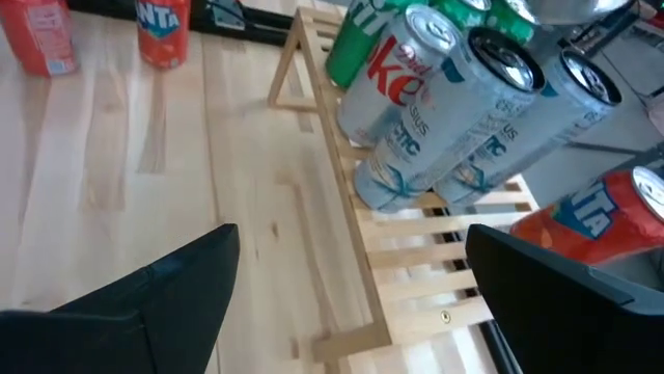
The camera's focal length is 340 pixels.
In a NumPy image array indexed as img[row, col] with row 0 at the top, is the row index of the orange can seen at (x=603, y=223) smaller than that of the silver-topped can seen at (x=579, y=98)? -> no
Which way should the orange can seen at (x=603, y=223) slide to get farther from the centre of the photo, right or left? -> right
